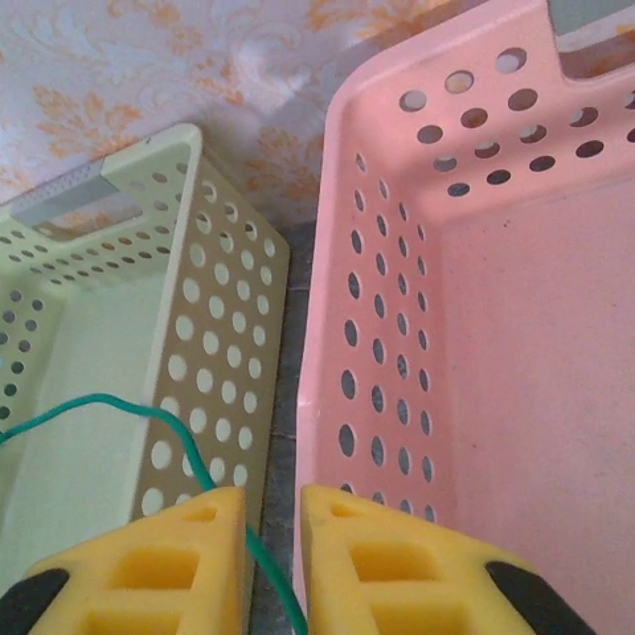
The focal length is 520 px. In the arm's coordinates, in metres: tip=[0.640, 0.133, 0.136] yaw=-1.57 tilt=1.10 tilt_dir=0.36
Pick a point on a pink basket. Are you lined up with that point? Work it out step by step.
Pink basket: pixel (495, 377)
Going straight down, the gripper lands at: (453, 555)
Gap right in the image ≈ 0.025 m
Gap up in the image ≈ 0.055 m
Image right, in the arm's axes = (cos(yaw), sin(yaw)) = (cos(-1.57), sin(-1.57)) = (0.001, -1.000)
Image up, in the arm's axes = (-sin(yaw), cos(yaw)) = (1.000, 0.001)
Move = gap right * image right + gap up * image up = 0.025 * (0.001, -1.000) + 0.055 * (1.000, 0.001) = (0.055, -0.025) m
Goal = tip + move = (0.640, 0.133) + (0.055, -0.025) = (0.695, 0.108) m
Distance to move = sqrt(0.055^2 + (-0.025)^2) = 0.060 m
Lined up (within 0.02 m)? 0.060 >= 0.02, so no
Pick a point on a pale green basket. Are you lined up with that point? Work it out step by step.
Pale green basket: pixel (95, 472)
Going straight down, the gripper lands at: (453, 555)
Gap right in the image ≈ -0.187 m
Gap up in the image ≈ 0.051 m
Image right, in the arm's axes = (cos(yaw), sin(yaw)) = (cos(-1.57), sin(-1.57)) = (0.001, -1.000)
Image up, in the arm's axes = (-sin(yaw), cos(yaw)) = (1.000, 0.001)
Move = gap right * image right + gap up * image up = -0.187 * (0.001, -1.000) + 0.051 * (1.000, 0.001) = (0.051, 0.187) m
Goal = tip + move = (0.640, 0.133) + (0.051, 0.187) = (0.691, 0.320) m
Distance to move = sqrt(0.051^2 + 0.187^2) = 0.194 m
Lined up (within 0.02 m)? 0.194 >= 0.02, so no
